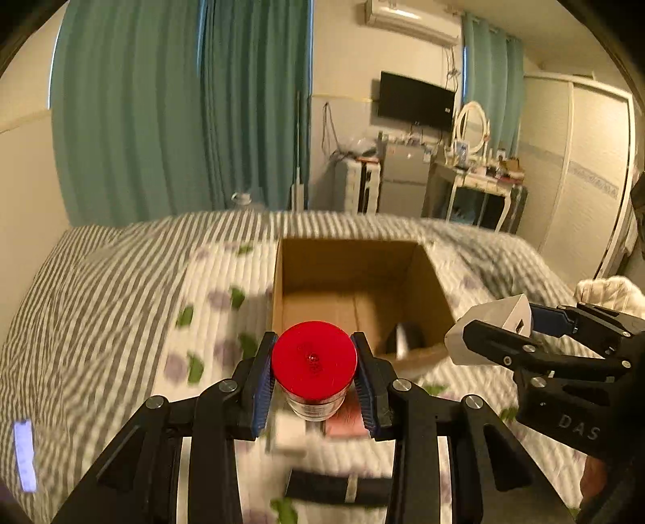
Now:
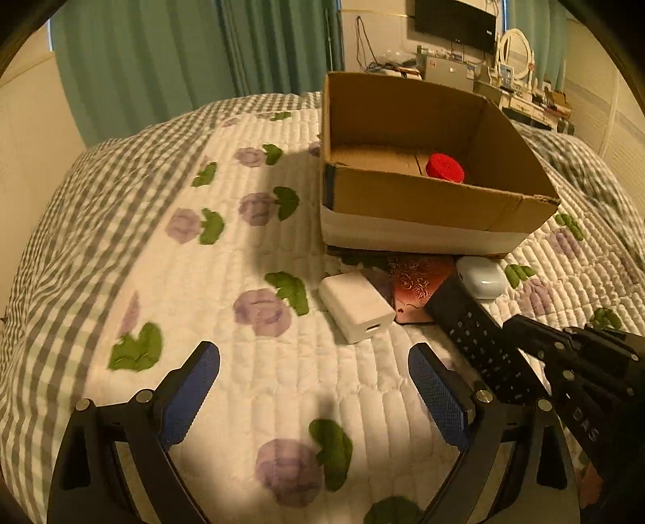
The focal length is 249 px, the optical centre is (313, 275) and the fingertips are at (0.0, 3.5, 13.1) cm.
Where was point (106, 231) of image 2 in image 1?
[118, 369]
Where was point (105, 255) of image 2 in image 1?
[121, 390]
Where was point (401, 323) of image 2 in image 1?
[330, 438]
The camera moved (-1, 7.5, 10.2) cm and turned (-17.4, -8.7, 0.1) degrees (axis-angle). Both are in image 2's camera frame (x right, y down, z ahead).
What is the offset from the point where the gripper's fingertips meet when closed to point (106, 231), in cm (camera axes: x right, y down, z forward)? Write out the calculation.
Same point in image 1: (118, 369)
Lens distortion: too large to triangulate
Depth ~ 15.8 cm
Right of the camera ~ -18.0 cm
Down from the camera ~ -3.9 cm
Offset = (right, down, depth) - fingertips = (-18.0, -3.9, 15.8) - (0.0, 3.5, 13.1) = (-18.0, -7.4, 2.7) cm
Would the fingertips close on that exact spot? no
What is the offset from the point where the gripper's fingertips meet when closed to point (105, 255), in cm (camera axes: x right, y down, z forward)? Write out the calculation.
Same point in image 1: (121, 390)
Lens distortion: too large to triangulate
Depth ~ 14.7 cm
Right of the camera ~ -16.7 cm
Down from the camera ~ -1.6 cm
Offset = (right, down, depth) - fingertips = (-16.7, -1.6, 14.7) - (0.0, 3.5, 13.1) = (-16.7, -5.1, 1.6) cm
Would the fingertips close on that exact spot? no
